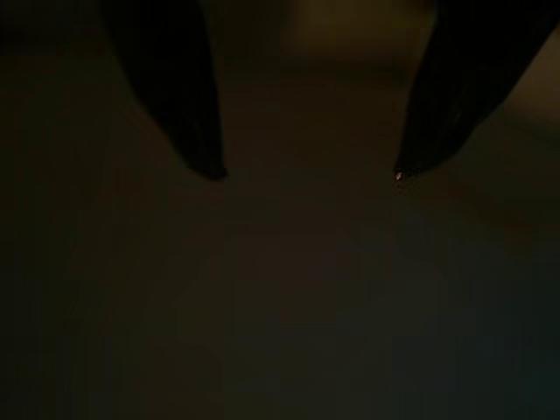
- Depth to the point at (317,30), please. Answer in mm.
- About 857 mm
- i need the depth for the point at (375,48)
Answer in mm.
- About 881 mm
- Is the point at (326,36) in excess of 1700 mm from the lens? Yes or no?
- No
